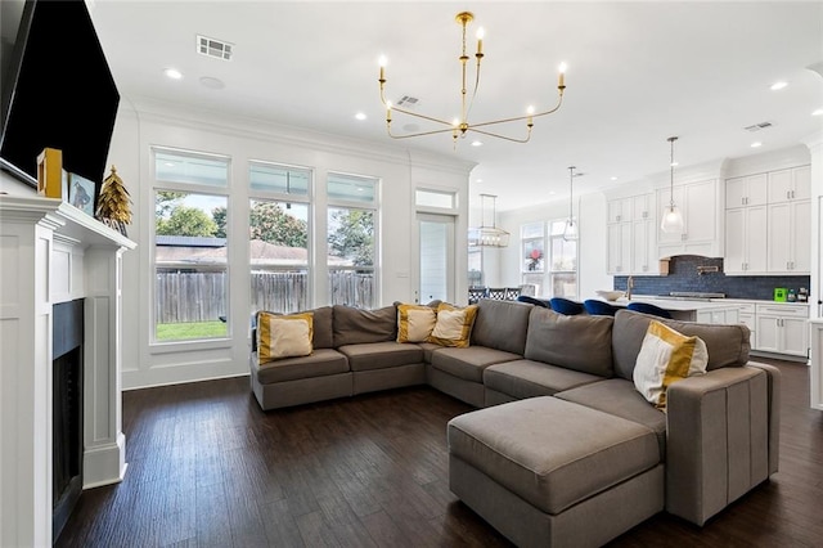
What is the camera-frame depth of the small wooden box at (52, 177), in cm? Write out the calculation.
Edges: (50, 147), (50, 198)
Physical size parallel to the image plane ~ 18.5 cm
Size in the image = 198 - 147 = 51 px
Focal length ~ 380 px
Depth = focal length * physical size / size in the image = 380 * 18.5 / 51 = 137.8 cm
